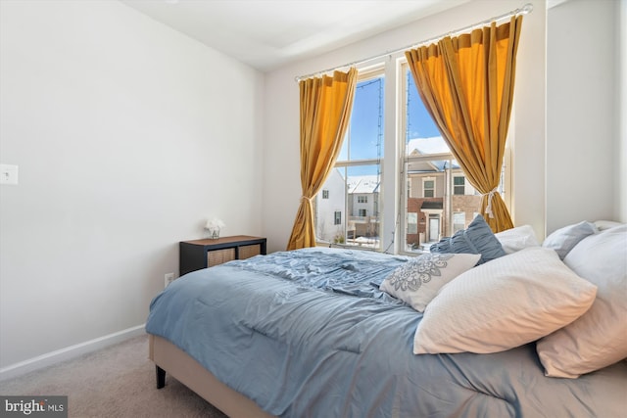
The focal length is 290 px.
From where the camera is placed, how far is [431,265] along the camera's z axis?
50.9 inches

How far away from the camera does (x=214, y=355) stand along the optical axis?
1.30 metres

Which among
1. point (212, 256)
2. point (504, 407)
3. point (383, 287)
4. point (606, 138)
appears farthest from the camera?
point (212, 256)

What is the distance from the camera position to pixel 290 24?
9.03 feet

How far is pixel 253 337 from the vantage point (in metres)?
1.20

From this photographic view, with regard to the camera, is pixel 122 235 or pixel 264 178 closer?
pixel 122 235

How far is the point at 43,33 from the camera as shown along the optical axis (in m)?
2.04

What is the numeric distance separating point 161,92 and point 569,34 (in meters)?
3.18

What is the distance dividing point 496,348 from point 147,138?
9.46 feet

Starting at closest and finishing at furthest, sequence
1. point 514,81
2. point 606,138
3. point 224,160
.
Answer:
1. point 606,138
2. point 514,81
3. point 224,160

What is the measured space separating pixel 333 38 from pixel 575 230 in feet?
8.83

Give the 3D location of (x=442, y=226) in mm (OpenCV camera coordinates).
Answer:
(1200, 164, 2717)

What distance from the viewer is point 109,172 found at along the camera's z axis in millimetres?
2373

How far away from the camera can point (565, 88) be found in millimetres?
1883

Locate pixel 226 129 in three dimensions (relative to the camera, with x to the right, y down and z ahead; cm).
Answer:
(-99, -90, 331)

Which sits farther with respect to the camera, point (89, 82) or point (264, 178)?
point (264, 178)

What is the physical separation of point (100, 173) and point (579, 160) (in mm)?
3410

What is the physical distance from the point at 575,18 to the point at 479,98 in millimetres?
681

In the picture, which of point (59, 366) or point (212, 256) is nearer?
point (59, 366)

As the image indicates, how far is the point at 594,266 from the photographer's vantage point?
85 centimetres

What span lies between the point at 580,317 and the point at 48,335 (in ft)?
9.74

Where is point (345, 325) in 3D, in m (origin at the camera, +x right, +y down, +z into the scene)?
(0.11, 0.41, 1.03)

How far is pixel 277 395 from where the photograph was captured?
1.06 m
